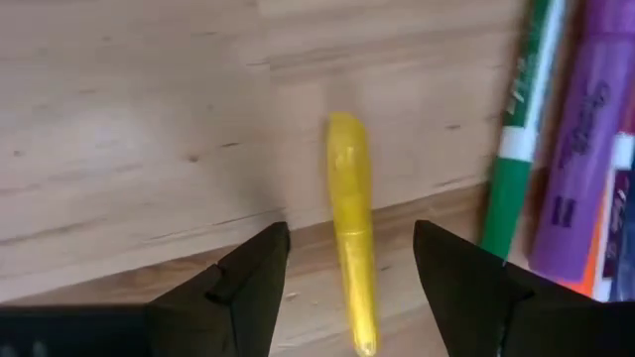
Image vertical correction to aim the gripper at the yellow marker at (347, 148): up
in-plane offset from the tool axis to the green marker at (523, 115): right: 6.2 centimeters, then up: 3.6 centimeters
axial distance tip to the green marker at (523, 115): 2.1 centimeters
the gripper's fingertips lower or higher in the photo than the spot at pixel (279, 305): higher
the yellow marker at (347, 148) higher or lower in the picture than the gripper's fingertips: higher
